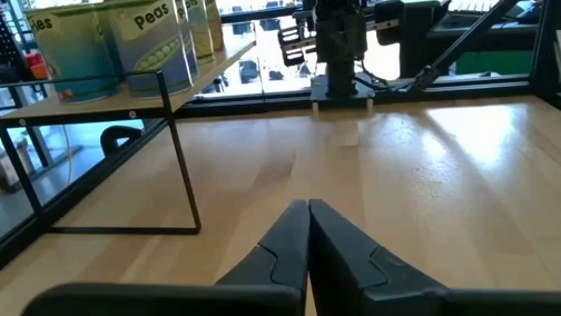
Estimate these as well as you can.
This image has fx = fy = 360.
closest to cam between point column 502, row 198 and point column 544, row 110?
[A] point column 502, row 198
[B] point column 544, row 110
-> A
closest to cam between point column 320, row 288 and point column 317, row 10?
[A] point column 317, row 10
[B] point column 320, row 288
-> B
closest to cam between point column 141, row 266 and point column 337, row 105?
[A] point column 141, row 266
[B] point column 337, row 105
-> A
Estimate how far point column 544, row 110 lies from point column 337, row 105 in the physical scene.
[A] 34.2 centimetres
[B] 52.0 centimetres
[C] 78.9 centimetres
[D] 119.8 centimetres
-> A
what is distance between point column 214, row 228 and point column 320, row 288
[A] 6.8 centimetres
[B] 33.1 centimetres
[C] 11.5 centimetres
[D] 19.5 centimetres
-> B
